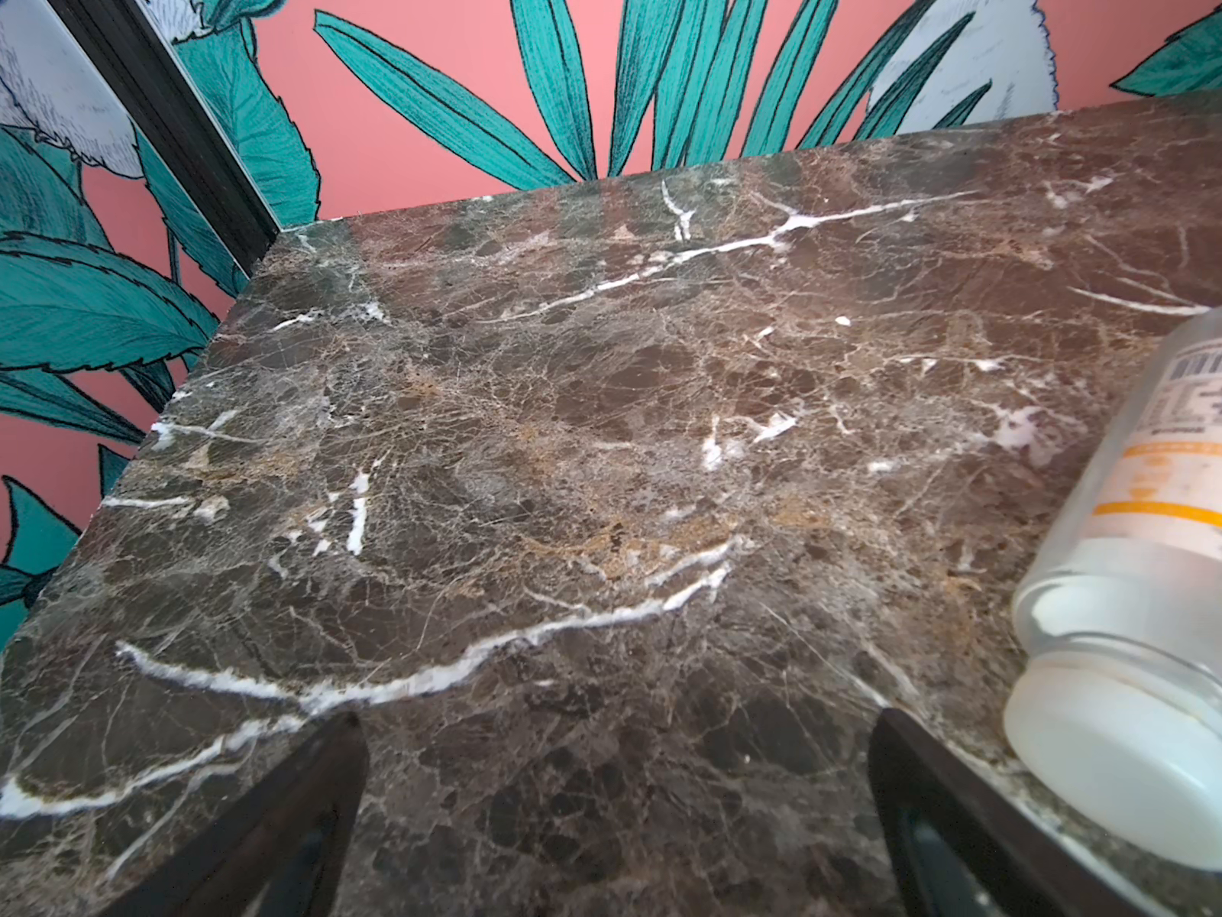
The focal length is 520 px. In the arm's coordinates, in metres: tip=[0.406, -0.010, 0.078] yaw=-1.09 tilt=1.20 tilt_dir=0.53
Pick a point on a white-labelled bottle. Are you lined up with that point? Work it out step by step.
White-labelled bottle: pixel (1185, 698)
Where the gripper would land, going straight down: (640, 807)
Gap right in the image: about 0.112 m
Gap up in the image: about 0.006 m
Image right, in the arm's axes = (cos(yaw), sin(yaw)) = (cos(-1.09), sin(-1.09)) = (0.462, -0.887)
Image up, in the arm's axes = (-sin(yaw), cos(yaw)) = (0.887, 0.462)
Move = gap right * image right + gap up * image up = 0.112 * (0.462, -0.887) + 0.006 * (0.887, 0.462) = (0.057, -0.097) m
New position = tip + move = (0.406, -0.010) + (0.057, -0.097) = (0.463, -0.107) m
Length of the move = sqrt(0.057^2 + (-0.097)^2) = 0.113 m
Lined up (within 0.02 m)? 0.113 >= 0.02, so no
